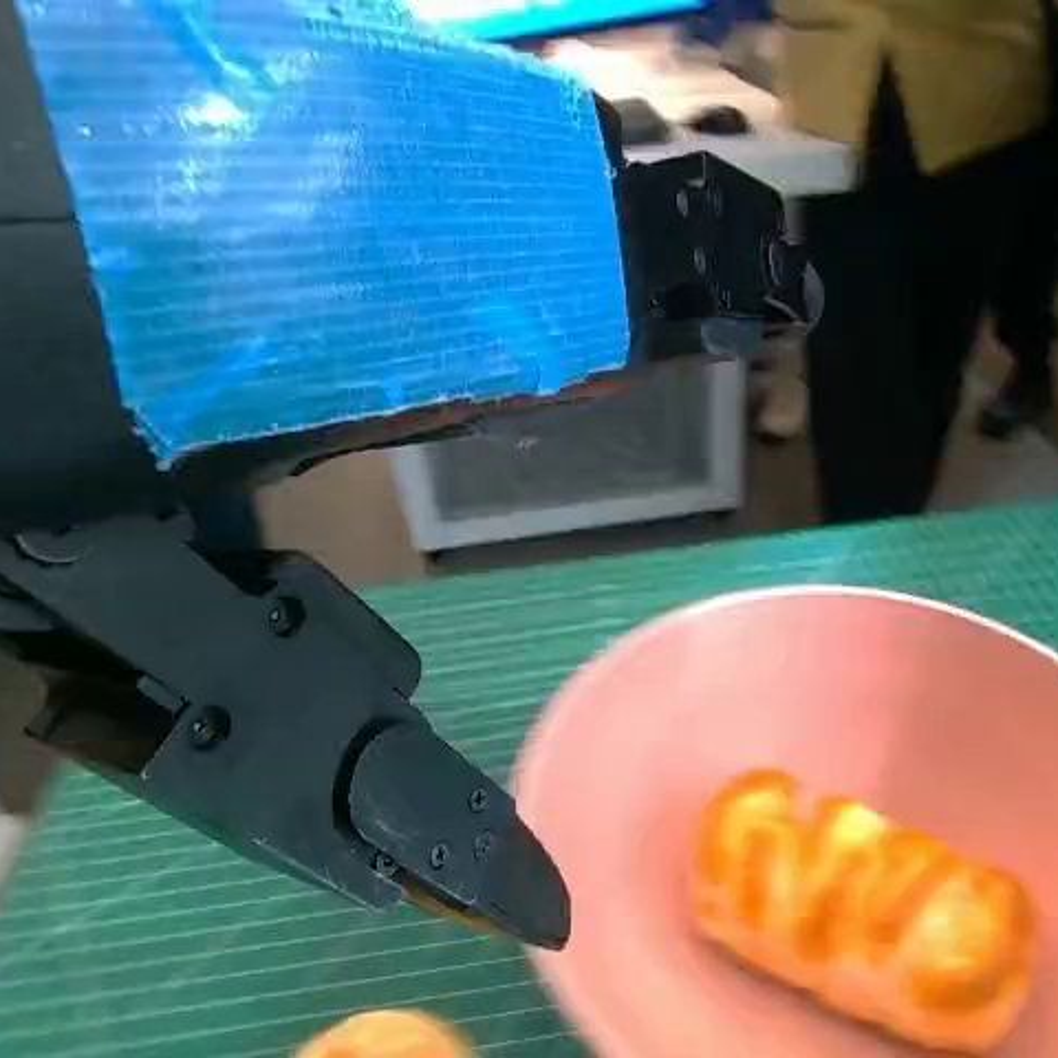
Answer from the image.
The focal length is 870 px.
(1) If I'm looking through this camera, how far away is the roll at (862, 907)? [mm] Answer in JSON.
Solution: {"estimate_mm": 264}
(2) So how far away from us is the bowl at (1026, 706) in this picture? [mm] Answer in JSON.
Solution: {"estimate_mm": 297}
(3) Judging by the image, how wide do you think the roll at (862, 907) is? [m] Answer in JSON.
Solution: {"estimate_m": 0.06}
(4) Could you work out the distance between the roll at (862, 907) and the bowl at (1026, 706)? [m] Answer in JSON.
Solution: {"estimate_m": 0.09}
